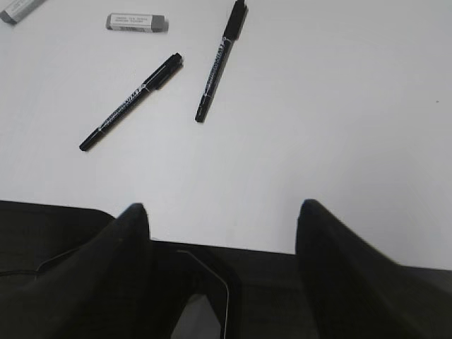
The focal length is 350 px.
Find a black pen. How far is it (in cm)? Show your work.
Position in the image: (173, 63)
Edge pixels: (82, 150), (181, 57)
Apparent span = sqrt((181 - 82)**2 + (150 - 57)**2) = 136 px
Physical span ~ 13.7 cm
Depth = focal length * physical span / apparent span = 350 * 13.7 / 136 = 35.3 cm
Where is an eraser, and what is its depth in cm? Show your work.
Position in the image: (135, 22)
Edge pixels: (107, 21), (165, 24)
Apparent span = sqrt((165 - 107)**2 + (24 - 21)**2) = 58 px
Physical span ~ 6.2 cm
Depth = focal length * physical span / apparent span = 350 * 6.2 / 58 = 37.4 cm
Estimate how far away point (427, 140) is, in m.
0.331
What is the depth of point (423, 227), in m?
0.319
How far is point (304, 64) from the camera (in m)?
0.352
